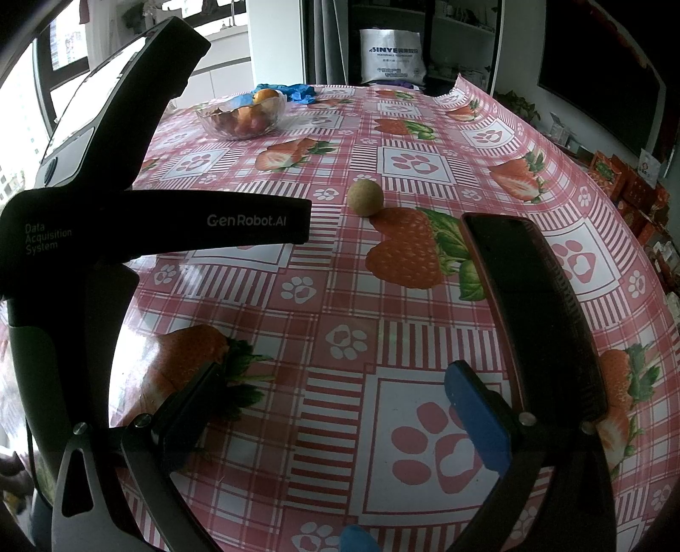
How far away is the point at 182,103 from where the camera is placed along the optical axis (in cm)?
108.0

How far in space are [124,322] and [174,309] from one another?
0.04 meters

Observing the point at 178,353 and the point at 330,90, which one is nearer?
the point at 178,353

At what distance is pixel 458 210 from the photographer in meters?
0.18

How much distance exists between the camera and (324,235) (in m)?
0.17

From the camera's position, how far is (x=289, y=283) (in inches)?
5.63

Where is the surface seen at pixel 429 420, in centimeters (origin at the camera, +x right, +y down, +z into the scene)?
(4.2, 5.7, 9.8)

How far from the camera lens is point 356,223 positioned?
172mm

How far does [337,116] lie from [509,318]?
35.7 centimetres

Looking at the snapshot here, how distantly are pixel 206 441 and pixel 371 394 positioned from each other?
0.08 m

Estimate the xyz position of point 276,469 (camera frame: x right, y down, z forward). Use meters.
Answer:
(-0.023, 0.074, 0.087)

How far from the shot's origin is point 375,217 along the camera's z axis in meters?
0.18

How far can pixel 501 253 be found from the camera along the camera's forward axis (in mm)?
143

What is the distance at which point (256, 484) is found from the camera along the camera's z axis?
3.24 inches

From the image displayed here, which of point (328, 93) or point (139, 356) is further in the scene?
point (328, 93)

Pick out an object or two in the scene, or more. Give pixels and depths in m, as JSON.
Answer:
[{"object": "tan fruit", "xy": [364, 197], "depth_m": 0.160}]

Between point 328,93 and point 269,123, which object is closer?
point 269,123

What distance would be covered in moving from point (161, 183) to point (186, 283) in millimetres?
183
